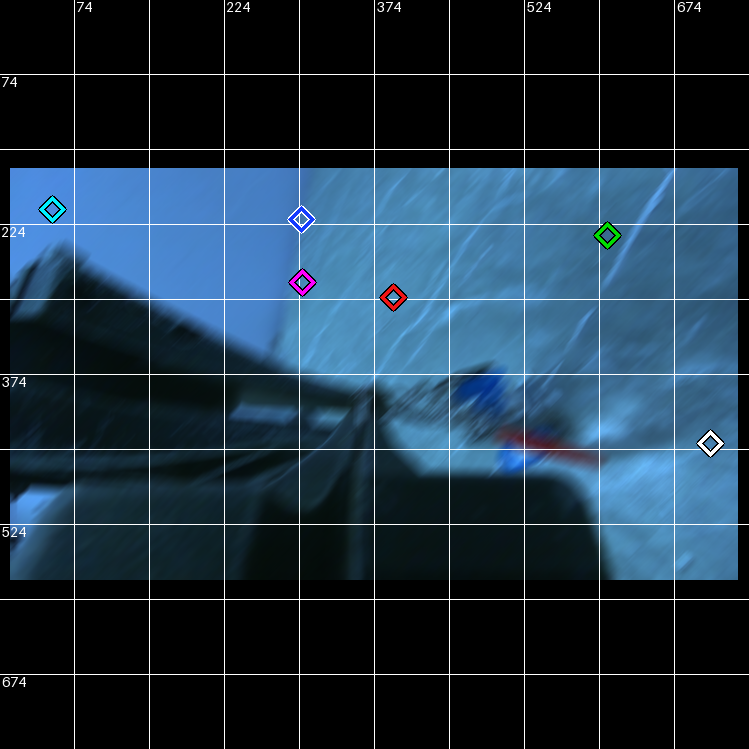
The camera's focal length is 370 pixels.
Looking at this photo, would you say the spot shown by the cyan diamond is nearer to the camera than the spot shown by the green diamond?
No.
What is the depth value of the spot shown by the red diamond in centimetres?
About 41 centimeters.
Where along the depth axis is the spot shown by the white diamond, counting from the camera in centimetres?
About 19 centimeters.
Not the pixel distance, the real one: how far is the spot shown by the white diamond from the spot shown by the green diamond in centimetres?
About 13 centimeters.
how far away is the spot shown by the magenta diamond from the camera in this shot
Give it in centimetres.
About 62 centimeters.
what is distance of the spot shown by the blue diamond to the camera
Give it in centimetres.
About 63 centimeters.
